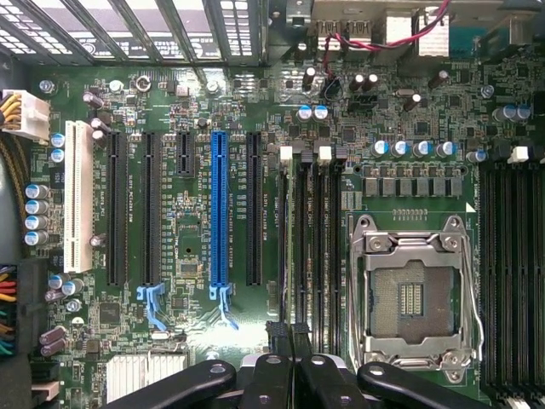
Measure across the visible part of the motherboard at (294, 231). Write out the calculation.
Real size: about 27.0 cm
Edges: (32, 236), (478, 228)
Size in pixels = sqrt((478 - 32)^2 + (236 - 228)^2) = 446 px
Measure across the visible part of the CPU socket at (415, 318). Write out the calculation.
Real size: about 8.4 cm
Edges: (415, 369), (416, 230)
Size in pixels = sqrt((416 - 415)^2 + (369 - 230)^2) = 139 px
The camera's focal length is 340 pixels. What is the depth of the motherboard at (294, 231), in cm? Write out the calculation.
Distance = focal length * real size / size in pixels = 340 * 27.0 / 446 = 20.6 cm
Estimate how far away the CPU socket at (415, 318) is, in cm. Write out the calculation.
Distance = focal length * real size / size in pixels = 340 * 8.4 / 139 = 20.5 cm
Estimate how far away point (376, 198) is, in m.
0.207
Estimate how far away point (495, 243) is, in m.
0.207
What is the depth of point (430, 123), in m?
0.209
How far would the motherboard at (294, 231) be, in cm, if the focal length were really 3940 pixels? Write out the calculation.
Distance = focal length * real size / size in pixels = 3940 * 27.0 / 446 = 238.5 cm
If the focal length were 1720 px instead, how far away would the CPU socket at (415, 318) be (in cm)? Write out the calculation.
Distance = focal length * real size / size in pixels = 1720 * 8.4 / 139 = 103.9 cm
